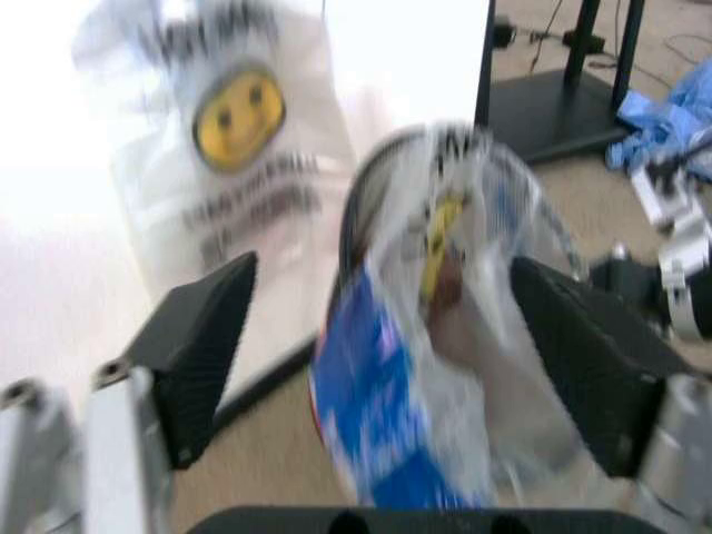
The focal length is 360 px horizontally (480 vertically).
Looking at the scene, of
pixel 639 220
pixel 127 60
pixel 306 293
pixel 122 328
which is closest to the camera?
pixel 127 60

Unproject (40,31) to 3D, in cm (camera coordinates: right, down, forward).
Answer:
(-28.2, -16.0, 32.2)

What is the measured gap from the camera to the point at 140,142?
1.272ft

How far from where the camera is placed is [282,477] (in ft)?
1.99

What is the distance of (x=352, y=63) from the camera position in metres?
0.53

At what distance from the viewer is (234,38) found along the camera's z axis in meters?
0.41

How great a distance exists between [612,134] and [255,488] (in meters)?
1.25

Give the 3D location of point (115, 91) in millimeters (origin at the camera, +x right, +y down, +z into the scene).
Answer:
(-242, -135, 362)

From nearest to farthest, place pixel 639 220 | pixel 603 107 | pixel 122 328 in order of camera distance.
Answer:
pixel 122 328 < pixel 639 220 < pixel 603 107

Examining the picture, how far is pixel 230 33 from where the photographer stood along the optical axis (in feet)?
1.33

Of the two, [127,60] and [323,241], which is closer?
[127,60]

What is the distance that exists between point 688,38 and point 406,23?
6.598 ft

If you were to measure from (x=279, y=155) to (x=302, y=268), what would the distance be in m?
0.17

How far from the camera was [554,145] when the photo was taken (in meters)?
1.10

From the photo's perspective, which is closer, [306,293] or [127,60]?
[127,60]

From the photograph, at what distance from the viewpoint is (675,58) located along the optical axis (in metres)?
1.63

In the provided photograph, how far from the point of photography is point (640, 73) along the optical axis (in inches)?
61.24

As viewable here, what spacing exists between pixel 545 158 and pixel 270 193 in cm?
93.0

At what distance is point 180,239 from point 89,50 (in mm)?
170

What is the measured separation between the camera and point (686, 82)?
1.24m

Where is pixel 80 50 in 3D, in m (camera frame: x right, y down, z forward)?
(-0.258, -0.155, 0.336)
